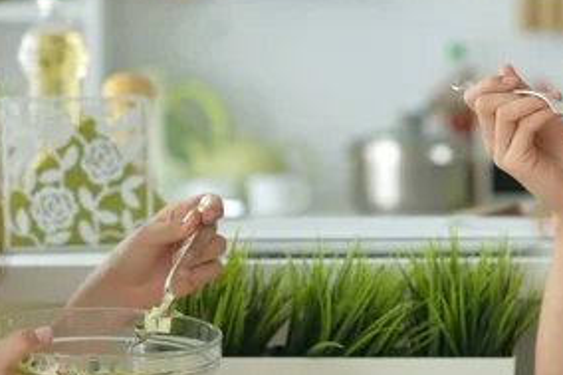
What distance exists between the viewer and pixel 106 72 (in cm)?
442

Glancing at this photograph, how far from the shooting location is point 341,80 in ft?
14.9

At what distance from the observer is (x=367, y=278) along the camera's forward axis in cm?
170

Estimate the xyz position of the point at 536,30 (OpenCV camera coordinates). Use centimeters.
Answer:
(67, -41, 449)

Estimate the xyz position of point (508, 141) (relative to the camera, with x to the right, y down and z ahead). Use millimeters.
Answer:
(233, -47, 1755)

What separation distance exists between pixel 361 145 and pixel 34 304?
2.29 m

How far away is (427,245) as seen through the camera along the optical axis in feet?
6.01

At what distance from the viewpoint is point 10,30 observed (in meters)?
4.49

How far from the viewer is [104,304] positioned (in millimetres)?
1741

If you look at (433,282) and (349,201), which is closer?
(433,282)

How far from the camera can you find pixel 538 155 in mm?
1769

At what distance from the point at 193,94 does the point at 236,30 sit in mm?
242

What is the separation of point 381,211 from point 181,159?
560 mm

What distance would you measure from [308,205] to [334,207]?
0.71 ft

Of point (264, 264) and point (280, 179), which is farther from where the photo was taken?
point (280, 179)

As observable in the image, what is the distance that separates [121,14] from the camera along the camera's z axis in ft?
15.0

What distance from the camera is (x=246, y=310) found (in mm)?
1729

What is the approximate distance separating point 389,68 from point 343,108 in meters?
0.16

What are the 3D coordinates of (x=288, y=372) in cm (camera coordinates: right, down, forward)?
(1, 18, 169)

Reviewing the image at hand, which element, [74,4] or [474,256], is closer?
[474,256]

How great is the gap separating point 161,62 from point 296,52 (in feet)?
1.19
